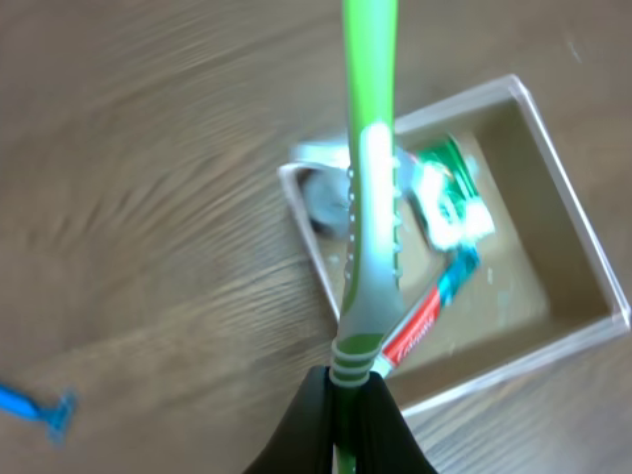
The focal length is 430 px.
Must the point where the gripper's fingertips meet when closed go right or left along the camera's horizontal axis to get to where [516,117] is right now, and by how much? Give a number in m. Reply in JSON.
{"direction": "right", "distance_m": 0.151}

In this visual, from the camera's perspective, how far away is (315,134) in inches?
16.13

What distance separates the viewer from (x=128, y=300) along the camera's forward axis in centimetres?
39.6

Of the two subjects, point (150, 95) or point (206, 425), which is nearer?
point (206, 425)

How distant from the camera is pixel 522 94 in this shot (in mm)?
306

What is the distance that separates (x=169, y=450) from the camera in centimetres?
37.7

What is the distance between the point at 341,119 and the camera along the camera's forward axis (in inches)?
16.16

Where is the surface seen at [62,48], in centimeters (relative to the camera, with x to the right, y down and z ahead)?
(-24.8, -18.6, 43.2)

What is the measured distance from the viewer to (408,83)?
1.354 ft

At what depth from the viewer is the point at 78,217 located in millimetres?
408

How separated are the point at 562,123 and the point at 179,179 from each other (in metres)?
0.373

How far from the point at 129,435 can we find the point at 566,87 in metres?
0.521

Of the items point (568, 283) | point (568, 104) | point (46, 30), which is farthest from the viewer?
point (46, 30)

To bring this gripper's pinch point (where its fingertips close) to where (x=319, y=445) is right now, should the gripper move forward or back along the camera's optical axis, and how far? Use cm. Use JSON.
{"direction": "back", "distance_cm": 3.3}

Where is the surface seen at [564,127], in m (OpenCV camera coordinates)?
(0.242, -0.107, 0.401)

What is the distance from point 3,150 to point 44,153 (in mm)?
39

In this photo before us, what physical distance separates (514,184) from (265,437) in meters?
0.311

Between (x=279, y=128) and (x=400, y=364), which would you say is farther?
(x=279, y=128)

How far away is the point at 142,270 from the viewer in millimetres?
399

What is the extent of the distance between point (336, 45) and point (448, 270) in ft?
0.801

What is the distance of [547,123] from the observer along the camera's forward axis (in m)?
0.402

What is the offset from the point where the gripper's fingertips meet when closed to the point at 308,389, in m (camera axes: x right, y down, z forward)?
(-0.006, -0.006, -0.015)

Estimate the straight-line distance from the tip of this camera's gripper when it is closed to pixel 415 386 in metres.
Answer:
0.263

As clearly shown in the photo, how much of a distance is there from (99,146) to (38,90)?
0.085 meters

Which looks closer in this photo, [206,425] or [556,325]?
[556,325]

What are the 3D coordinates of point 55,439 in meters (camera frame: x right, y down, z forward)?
(-0.226, 0.176, 0.382)

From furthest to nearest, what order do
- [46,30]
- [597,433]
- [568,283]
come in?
[46,30] → [597,433] → [568,283]
